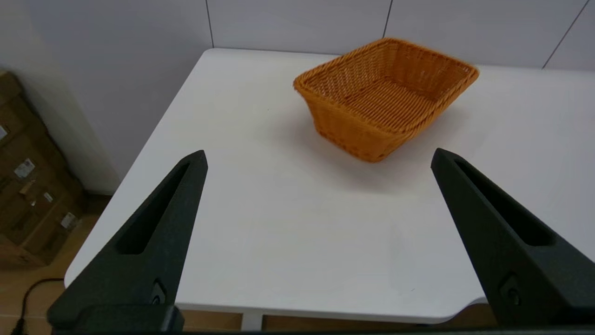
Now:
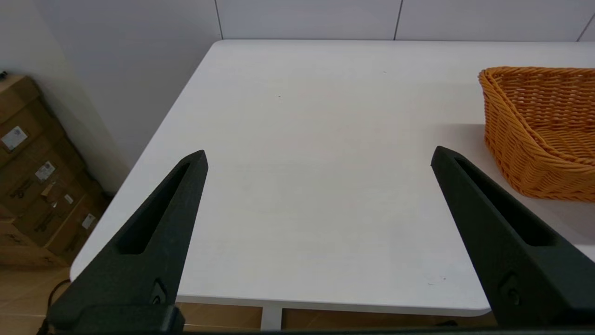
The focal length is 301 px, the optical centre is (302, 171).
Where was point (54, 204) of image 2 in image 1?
[32, 203]
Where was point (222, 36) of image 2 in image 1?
[213, 44]
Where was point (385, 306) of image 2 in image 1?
[358, 314]
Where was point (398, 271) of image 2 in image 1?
[371, 281]
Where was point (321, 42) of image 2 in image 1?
[309, 55]
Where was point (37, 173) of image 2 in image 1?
[16, 170]
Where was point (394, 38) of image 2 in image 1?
hidden
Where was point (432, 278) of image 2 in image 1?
[401, 289]
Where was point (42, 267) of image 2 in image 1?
[17, 266]
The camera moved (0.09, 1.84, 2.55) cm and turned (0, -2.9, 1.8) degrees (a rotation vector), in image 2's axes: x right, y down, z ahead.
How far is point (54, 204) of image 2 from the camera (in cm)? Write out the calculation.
In image 1: (32, 203)
Lens distortion: small
Without the rotation = (32, 203) rotated by (0, 2.9, -1.8) degrees = (59, 210)
Parallax in y = 210 - 204 = 6 px, too small to triangulate
Depth ≈ 101.1 cm
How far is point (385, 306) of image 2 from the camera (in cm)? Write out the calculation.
In image 1: (358, 314)
Lens distortion: small
Without the rotation = (358, 314) rotated by (0, 2.9, -1.8) degrees = (378, 314)
Parallax in y = 314 - 306 = 8 px, too small to triangulate
Depth ≈ 27.2 cm
